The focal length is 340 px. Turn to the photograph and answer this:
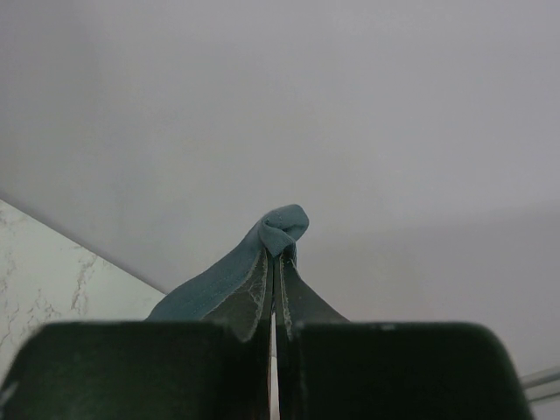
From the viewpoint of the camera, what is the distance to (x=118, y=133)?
44.5 cm

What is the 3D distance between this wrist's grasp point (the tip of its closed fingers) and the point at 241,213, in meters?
0.330

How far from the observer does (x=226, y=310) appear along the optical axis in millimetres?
85

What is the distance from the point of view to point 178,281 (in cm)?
59.9

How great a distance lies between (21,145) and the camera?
499 mm

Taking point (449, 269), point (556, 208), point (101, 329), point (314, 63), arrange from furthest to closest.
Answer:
1. point (449, 269)
2. point (556, 208)
3. point (314, 63)
4. point (101, 329)

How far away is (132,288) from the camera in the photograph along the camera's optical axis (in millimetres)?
598

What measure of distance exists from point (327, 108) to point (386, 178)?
10.7cm

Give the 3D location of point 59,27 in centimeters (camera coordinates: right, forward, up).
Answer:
(-24.6, 37.9, 20.5)

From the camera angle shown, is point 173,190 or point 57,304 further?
point 57,304

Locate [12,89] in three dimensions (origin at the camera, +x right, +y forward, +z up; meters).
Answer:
(-0.348, 0.443, 0.159)

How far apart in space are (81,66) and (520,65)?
46.0 cm

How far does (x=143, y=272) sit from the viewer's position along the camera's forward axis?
1.999 feet

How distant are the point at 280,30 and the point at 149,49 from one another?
14.8 cm

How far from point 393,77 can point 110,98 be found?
0.329m

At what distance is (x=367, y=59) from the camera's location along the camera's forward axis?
1.073 ft

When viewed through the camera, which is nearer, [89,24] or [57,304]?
[89,24]

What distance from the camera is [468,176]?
37.0 centimetres

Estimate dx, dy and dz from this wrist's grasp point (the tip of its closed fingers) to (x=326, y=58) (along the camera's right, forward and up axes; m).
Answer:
(0.049, 0.186, 0.171)

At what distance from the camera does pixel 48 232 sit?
1.898ft

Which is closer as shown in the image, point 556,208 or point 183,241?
point 556,208

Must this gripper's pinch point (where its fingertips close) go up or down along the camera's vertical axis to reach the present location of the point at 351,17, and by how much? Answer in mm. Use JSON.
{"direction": "up", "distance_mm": 198}

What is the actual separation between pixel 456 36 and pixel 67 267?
0.620m

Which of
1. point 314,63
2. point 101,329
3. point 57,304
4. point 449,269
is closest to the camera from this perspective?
point 101,329

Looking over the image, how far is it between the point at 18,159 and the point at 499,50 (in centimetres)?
63.4

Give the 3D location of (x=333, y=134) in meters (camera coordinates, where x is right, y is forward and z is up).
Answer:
(0.061, 0.379, 0.085)

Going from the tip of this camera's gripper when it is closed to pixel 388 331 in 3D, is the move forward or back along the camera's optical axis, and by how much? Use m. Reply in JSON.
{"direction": "back", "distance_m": 0.116}
